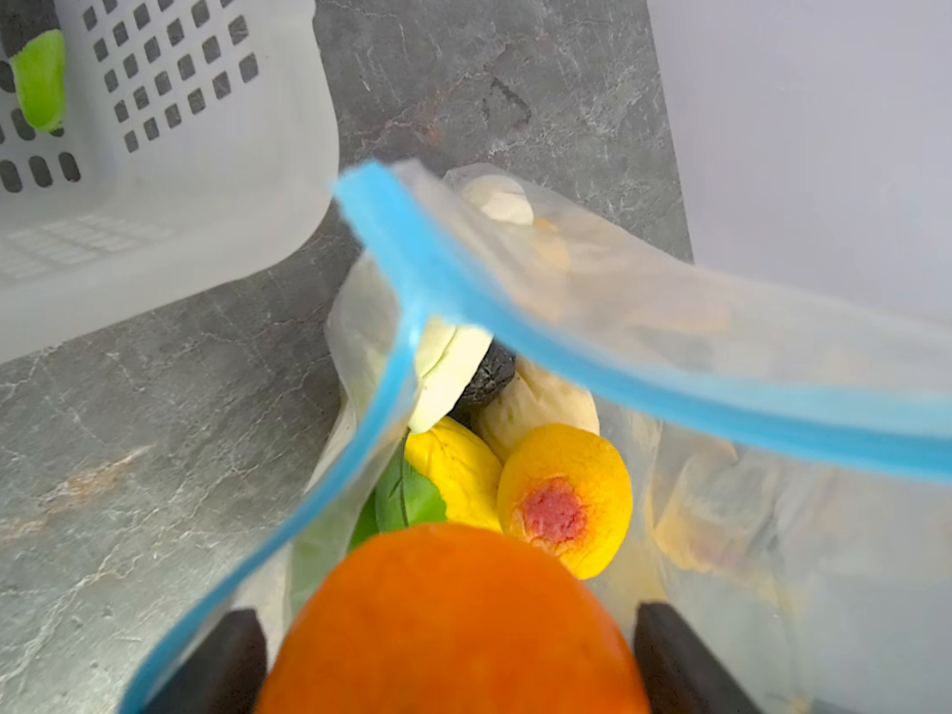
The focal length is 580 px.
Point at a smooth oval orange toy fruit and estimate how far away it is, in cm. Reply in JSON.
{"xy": [452, 698], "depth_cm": 6.5}
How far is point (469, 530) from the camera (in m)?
0.081
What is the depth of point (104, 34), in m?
0.194
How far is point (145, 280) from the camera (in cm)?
13.8
